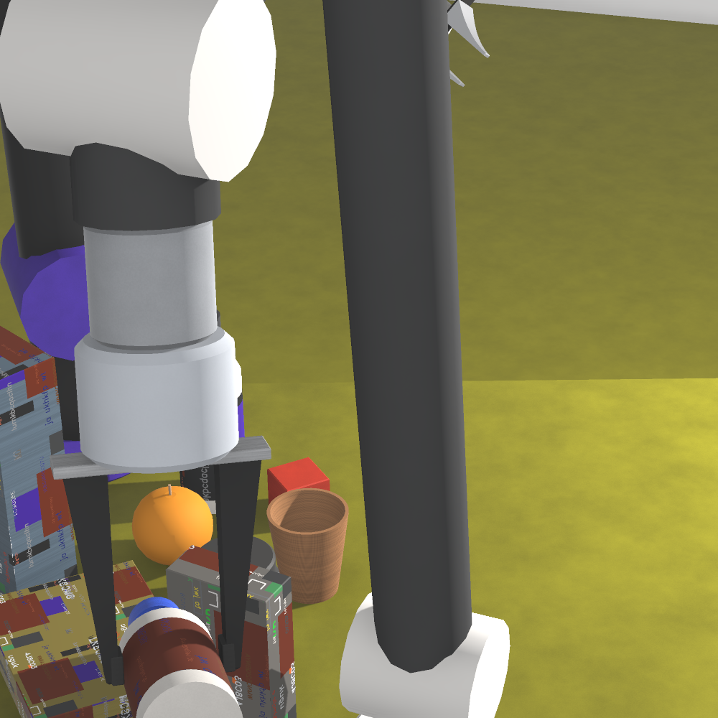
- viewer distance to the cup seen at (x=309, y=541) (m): 1.6
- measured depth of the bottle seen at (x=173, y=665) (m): 0.9
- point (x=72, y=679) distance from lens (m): 1.5
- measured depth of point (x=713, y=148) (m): 4.0
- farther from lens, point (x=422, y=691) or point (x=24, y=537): point (x=24, y=537)
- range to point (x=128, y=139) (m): 0.9
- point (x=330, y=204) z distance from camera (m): 3.8
